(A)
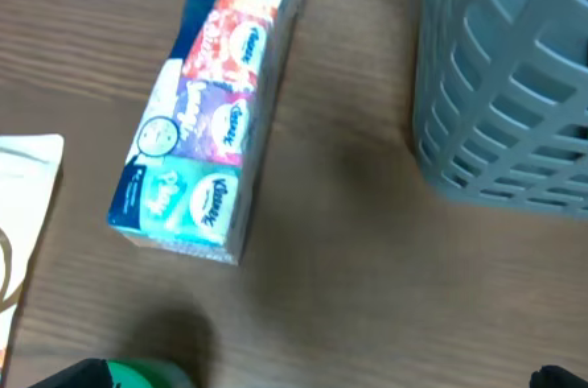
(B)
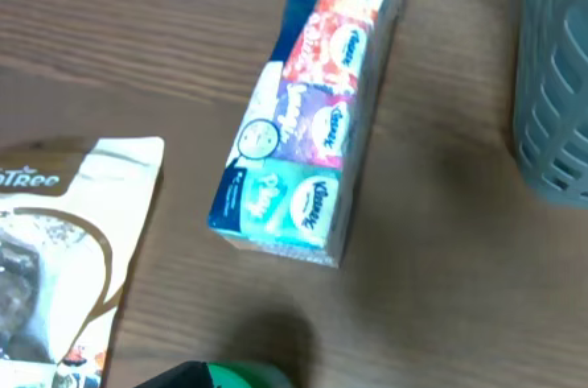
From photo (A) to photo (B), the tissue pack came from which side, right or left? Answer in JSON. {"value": "left"}
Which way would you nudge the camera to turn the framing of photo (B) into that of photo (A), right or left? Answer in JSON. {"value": "right"}
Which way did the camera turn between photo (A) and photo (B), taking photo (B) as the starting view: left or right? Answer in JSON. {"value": "right"}
